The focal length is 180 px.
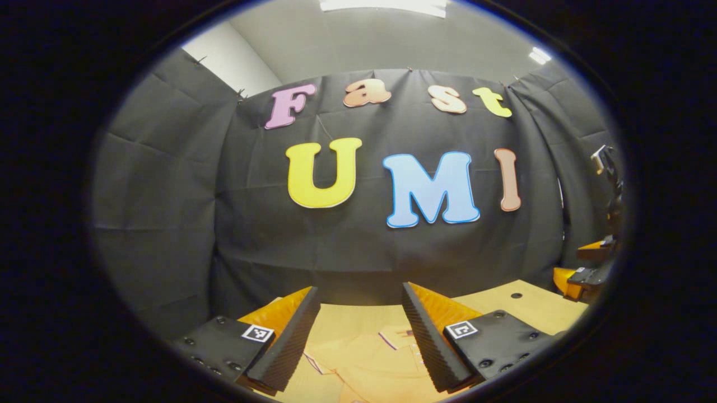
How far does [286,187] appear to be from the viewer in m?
0.725

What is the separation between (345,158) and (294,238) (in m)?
0.424

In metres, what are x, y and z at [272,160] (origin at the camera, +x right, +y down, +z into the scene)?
(-0.402, -0.244, 0.748)

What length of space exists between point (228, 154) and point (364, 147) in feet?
2.535

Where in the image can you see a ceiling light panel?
[383, 5]

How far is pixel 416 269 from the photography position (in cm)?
60.6

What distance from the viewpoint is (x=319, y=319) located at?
1.695ft

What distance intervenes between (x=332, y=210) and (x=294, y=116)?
1.958 feet

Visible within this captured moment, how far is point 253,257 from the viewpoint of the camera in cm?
70.7

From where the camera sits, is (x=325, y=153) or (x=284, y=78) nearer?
(x=325, y=153)

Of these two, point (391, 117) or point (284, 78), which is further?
point (284, 78)

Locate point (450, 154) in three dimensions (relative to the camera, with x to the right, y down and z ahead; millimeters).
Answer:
(370, -233, 620)

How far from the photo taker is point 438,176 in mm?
615

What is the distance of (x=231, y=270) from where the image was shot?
2.347 ft

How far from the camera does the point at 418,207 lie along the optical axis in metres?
0.616

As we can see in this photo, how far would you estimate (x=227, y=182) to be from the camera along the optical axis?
75.9 centimetres

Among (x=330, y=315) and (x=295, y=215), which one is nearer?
(x=330, y=315)

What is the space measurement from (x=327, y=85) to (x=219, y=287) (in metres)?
1.421
